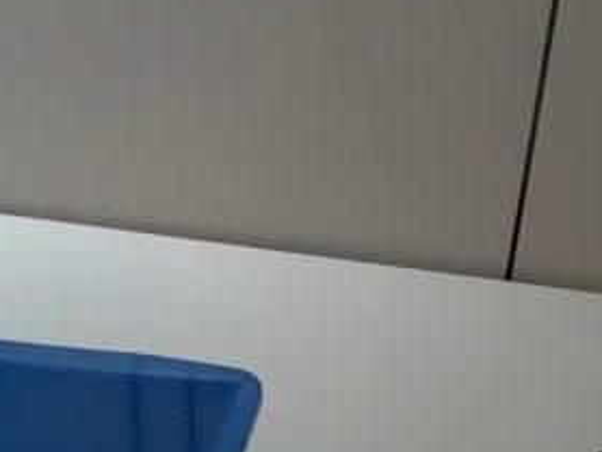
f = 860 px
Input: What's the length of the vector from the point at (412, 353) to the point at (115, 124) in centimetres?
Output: 26.0
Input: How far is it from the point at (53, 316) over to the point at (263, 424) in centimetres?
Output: 15.9
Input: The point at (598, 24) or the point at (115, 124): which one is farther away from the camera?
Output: point at (115, 124)
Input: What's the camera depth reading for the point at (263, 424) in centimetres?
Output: 43.0
